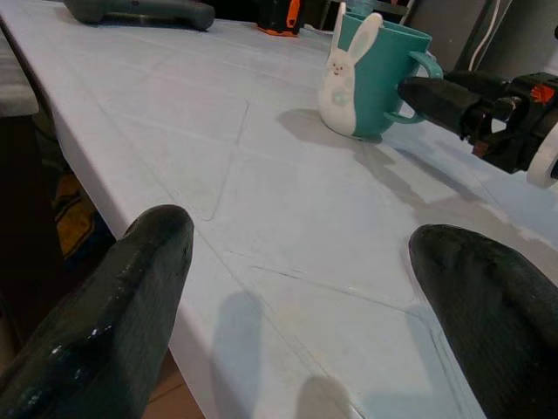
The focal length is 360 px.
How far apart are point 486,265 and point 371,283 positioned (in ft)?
0.380

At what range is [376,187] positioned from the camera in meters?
0.274

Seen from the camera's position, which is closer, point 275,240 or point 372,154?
point 275,240

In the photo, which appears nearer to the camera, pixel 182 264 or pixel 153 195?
pixel 182 264

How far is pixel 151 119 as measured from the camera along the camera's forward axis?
11.05 inches

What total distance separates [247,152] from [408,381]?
0.613 ft

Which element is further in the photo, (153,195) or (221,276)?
(153,195)

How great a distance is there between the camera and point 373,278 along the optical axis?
7.46 inches

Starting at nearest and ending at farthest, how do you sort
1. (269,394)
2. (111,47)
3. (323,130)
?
(269,394)
(323,130)
(111,47)

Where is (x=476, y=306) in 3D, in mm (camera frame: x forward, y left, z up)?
(76, -42, -21)

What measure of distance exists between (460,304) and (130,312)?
0.070 meters

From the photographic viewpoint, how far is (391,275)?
0.641 ft

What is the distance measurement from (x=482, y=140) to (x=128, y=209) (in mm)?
226

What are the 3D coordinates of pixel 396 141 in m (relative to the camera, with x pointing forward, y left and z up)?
(0.361, -0.116, 0.069)

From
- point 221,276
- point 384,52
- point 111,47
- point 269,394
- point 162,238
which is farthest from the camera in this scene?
point 111,47

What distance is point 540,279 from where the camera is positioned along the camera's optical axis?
6.6 cm

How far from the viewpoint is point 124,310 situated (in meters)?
0.060

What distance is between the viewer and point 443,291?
0.287 ft

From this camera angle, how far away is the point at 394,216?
0.246 meters

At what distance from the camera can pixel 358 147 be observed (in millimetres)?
327

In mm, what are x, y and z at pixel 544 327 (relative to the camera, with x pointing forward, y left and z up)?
(59, -44, -20)

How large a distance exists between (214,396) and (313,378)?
0.130ft

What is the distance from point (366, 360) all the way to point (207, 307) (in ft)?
0.234
